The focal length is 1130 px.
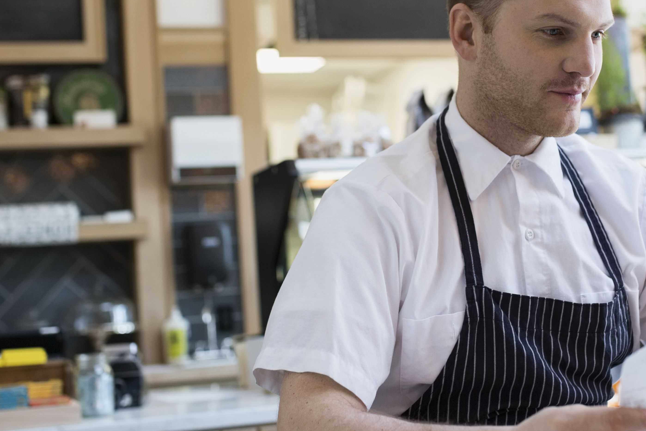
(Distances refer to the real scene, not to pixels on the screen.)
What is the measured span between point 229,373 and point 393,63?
1.85 m

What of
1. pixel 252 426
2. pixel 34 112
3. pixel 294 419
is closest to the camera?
pixel 294 419

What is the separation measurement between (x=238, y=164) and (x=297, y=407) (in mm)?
3872

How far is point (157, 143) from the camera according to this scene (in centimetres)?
526

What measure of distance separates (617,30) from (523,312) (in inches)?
87.3

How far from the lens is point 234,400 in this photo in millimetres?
2953

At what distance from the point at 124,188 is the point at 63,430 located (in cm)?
283

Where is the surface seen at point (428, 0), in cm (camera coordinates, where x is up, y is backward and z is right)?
(110, -573, 54)

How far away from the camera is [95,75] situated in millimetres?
5234

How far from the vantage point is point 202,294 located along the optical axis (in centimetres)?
534

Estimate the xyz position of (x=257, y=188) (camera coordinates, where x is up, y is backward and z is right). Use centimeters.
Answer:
(9, -361, -20)

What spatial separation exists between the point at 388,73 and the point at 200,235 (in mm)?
1346

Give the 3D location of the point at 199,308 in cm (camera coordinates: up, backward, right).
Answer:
(-43, -536, -57)

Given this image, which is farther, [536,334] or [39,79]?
[39,79]

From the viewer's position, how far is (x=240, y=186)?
5374 mm

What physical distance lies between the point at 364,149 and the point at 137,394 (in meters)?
1.11

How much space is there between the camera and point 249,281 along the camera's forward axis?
5.33 m

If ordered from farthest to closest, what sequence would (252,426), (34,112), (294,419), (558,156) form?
1. (34,112)
2. (252,426)
3. (558,156)
4. (294,419)

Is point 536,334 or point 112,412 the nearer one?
point 536,334

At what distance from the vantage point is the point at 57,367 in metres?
3.22

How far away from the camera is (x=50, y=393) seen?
318cm

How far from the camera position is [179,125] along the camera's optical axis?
16.6ft

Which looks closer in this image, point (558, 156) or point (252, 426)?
point (558, 156)
